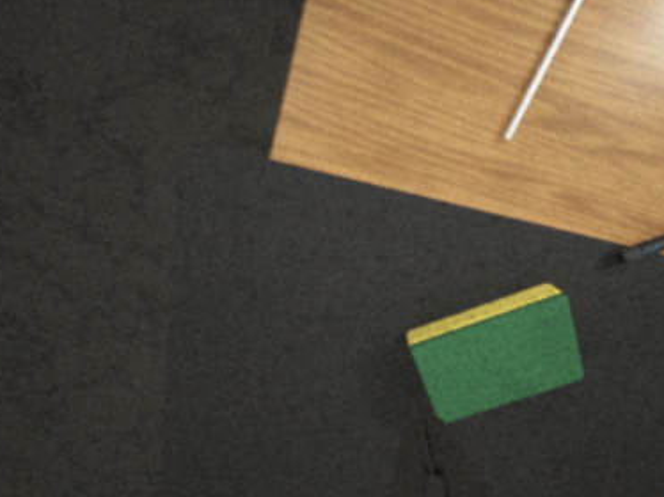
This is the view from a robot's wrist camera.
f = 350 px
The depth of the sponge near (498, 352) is 8.8 in.
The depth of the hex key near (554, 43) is 7.6 in.
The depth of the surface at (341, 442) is 11.1 in.
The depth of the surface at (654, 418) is 10.0 in.
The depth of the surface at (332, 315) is 9.9 in.
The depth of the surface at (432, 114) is 8.4 in.
